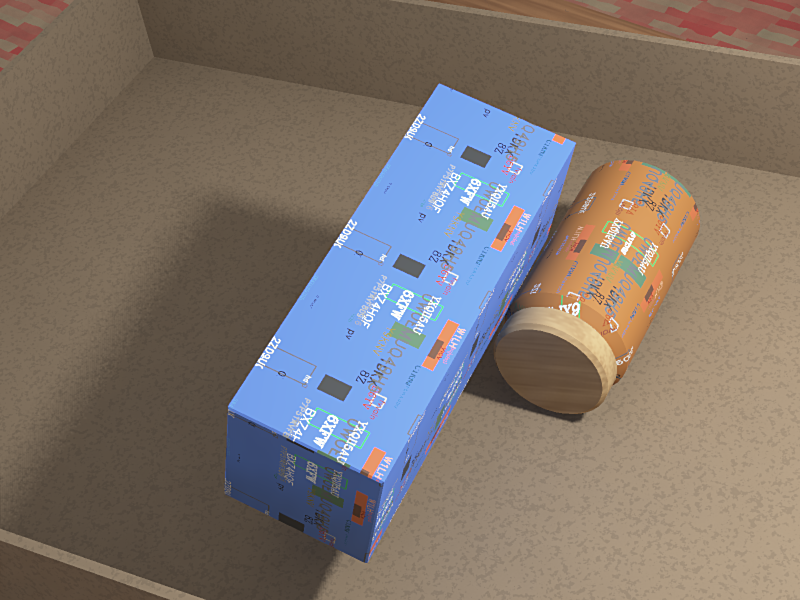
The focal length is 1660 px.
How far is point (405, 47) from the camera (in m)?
0.939
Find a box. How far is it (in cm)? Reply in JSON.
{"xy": [394, 323], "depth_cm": 67.1}
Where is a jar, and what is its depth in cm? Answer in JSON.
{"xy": [596, 287], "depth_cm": 74.8}
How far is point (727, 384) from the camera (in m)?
0.774
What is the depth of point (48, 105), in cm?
96.0
